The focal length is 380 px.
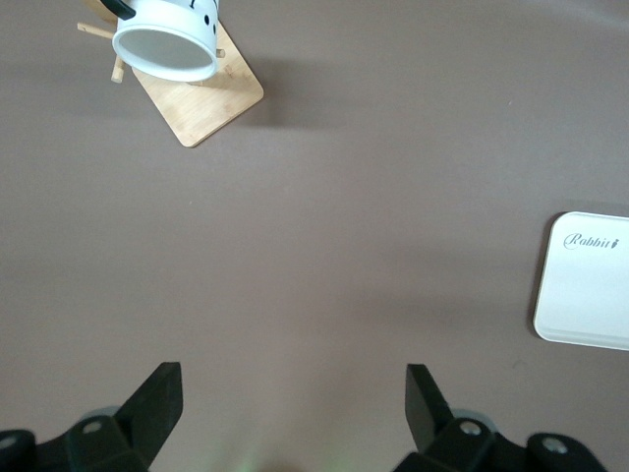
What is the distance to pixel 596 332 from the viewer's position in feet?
2.116

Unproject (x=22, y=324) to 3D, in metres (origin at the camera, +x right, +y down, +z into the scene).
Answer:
(-0.530, 0.152, 0.678)

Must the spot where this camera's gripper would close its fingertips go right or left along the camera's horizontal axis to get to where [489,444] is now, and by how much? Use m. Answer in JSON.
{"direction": "right", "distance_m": 0.055}

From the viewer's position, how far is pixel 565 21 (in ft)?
1.932

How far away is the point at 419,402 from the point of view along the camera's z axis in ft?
0.422

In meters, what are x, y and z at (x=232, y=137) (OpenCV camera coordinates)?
(-0.140, -0.170, 0.627)

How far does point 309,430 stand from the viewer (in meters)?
0.686

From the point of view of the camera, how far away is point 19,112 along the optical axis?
63.2cm

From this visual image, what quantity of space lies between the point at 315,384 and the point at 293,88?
506mm

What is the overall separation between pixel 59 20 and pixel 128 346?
55.5 cm

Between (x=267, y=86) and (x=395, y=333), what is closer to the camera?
(x=267, y=86)

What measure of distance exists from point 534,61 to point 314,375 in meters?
0.632

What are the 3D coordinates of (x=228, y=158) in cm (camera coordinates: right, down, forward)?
(-14.8, -13.5, 63.1)

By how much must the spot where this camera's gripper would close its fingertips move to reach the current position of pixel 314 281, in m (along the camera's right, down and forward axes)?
(0.006, 0.009, 0.488)

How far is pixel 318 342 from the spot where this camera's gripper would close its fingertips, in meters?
0.514

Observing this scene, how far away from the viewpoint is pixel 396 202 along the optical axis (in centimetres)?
63.2

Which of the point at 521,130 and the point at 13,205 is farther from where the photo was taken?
the point at 13,205

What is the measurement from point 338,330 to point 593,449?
502 millimetres

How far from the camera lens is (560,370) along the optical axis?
657 mm

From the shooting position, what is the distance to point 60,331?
67.7cm

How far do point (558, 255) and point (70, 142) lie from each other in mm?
840

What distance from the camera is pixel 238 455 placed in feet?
2.285

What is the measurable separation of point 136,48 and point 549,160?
611mm

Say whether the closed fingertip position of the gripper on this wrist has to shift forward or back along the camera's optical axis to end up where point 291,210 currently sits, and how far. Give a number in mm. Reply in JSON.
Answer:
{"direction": "forward", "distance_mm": 474}
